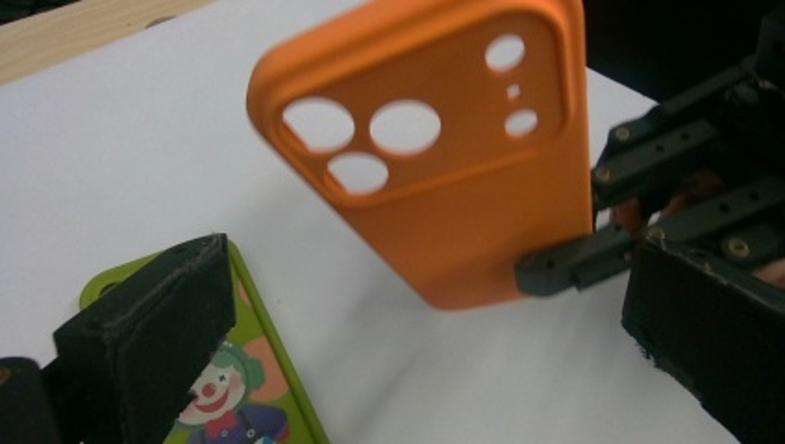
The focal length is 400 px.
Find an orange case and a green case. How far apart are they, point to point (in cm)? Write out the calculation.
Orange case: pixel (473, 198), depth ≈ 12.0 cm
Green case: pixel (252, 407), depth ≈ 17.9 cm
Offset in the image plane ≈ 12.5 cm
Depth offset = 17.9 - 12.0 = 5.9 cm
Total distance = √(offset in the image plane² + depth offset²) = √(12.5² + 5.9²) = 13.8 cm
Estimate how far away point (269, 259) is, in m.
0.233
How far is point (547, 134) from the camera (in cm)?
10.1
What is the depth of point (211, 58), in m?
0.320
